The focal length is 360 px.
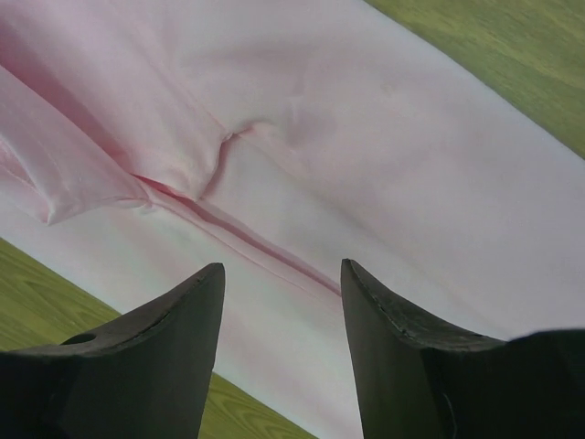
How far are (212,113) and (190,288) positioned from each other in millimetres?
120

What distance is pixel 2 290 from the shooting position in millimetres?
285

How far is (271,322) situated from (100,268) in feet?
0.418

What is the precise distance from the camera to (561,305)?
0.679 feet

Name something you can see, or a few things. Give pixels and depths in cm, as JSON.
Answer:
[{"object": "pink t-shirt", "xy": [366, 182], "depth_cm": 20.1}]

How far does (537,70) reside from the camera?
0.168m

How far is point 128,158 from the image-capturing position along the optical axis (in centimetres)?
21.9

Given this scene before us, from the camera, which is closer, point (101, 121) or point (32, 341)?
point (101, 121)

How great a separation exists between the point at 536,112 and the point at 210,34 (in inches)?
6.61

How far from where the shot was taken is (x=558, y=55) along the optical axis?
16.5 cm

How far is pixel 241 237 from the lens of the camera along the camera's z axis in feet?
0.742

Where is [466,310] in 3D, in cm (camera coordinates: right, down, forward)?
(10.5, 5.4, 21.8)

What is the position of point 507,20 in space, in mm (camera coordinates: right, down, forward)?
(98, -92, 164)

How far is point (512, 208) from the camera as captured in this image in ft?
0.633

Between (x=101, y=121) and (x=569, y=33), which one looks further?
(x=101, y=121)

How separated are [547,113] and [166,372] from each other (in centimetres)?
19.8

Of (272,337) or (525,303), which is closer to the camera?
(525,303)

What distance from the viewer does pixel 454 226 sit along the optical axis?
20.2 centimetres
